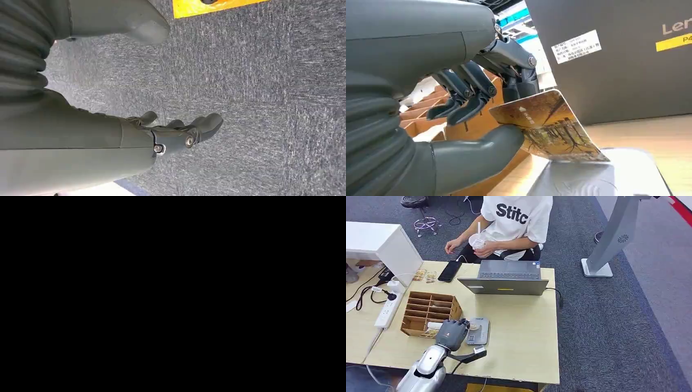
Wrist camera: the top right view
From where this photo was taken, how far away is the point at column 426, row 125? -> 21.7 centimetres
